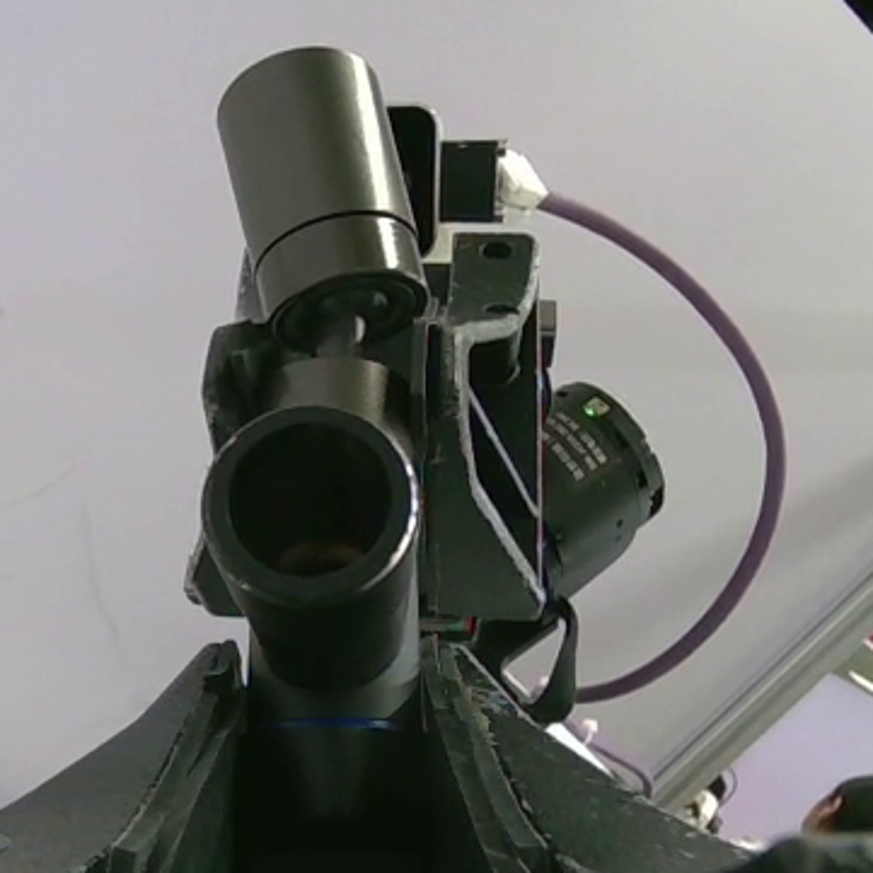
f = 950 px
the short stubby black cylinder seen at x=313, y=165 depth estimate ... 14.0 centimetres
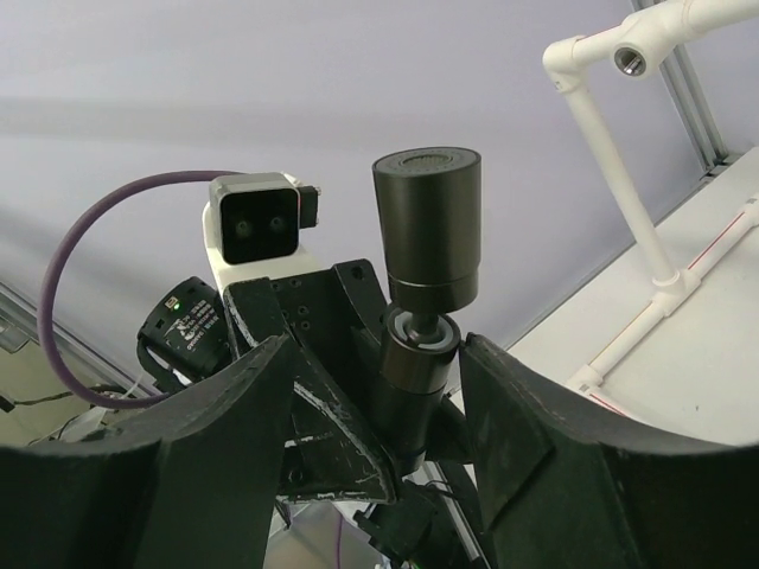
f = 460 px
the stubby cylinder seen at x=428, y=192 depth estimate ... 11.2 centimetres
